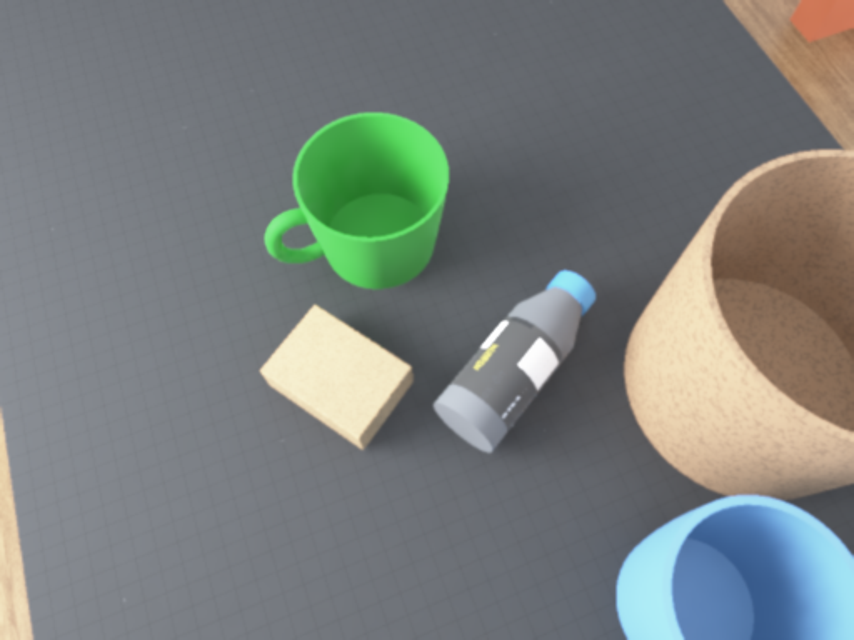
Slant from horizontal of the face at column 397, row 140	85°
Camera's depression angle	66°
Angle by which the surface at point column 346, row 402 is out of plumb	90°
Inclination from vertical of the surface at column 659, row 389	1°
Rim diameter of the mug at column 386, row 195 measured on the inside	9 cm
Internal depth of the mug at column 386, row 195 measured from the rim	8 cm
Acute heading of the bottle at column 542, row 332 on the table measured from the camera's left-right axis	51°
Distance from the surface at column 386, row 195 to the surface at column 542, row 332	17 cm
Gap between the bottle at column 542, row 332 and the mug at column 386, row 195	7 cm
